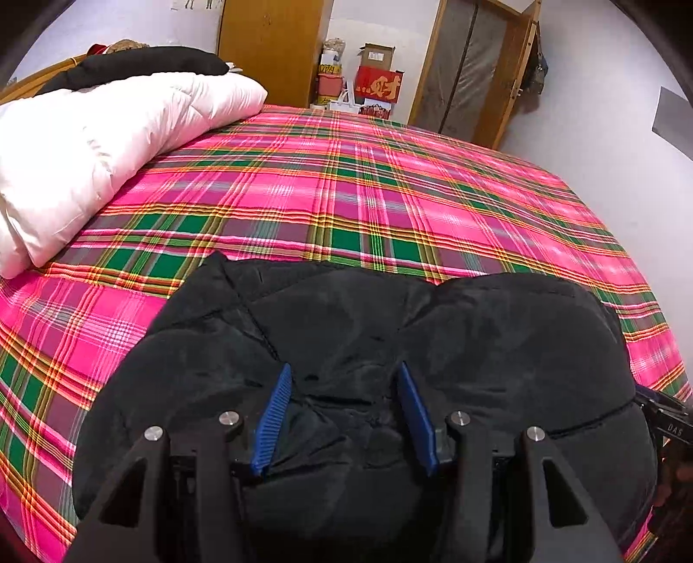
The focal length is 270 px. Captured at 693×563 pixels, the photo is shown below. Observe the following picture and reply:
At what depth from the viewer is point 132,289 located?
0.213 metres

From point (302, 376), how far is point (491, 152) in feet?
4.034

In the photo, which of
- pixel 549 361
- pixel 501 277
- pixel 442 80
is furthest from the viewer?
pixel 442 80

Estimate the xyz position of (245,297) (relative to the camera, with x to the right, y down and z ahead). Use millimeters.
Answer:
(-47, 0, 123)

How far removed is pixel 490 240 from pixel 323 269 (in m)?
0.352

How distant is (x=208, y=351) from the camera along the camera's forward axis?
9.9 centimetres

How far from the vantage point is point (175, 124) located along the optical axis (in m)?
0.397

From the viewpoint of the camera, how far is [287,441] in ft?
0.269

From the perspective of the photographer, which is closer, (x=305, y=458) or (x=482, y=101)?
(x=305, y=458)

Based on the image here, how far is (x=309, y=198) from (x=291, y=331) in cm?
29.4

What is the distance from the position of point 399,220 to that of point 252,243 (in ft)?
0.667

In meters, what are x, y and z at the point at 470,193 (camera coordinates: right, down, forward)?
(0.280, -0.229, 0.509)

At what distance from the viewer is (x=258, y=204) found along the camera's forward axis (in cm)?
33.8

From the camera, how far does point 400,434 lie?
86mm

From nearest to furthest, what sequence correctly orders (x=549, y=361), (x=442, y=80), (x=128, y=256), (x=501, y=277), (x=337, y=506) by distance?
(x=337, y=506), (x=549, y=361), (x=501, y=277), (x=128, y=256), (x=442, y=80)

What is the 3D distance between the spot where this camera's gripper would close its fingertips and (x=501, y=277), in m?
0.116

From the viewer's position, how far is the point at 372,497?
0.068 m

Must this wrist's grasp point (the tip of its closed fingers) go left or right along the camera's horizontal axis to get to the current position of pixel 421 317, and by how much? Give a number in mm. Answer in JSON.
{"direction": "right", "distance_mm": 40}

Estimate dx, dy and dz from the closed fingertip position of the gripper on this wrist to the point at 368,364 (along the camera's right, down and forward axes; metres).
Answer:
(0.011, -0.007, -0.021)

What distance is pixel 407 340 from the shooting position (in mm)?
120

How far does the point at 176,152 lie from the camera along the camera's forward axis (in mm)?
461

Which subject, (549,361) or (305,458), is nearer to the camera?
(305,458)

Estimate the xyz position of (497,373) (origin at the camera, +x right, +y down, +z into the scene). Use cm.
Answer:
(7.5, 3.7, 11.1)

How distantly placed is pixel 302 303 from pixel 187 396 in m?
0.065

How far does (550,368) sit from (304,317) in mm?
131

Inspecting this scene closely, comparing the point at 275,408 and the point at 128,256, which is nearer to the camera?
the point at 275,408

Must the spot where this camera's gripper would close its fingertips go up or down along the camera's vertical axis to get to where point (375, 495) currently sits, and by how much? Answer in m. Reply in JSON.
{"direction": "down", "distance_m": 0.029}
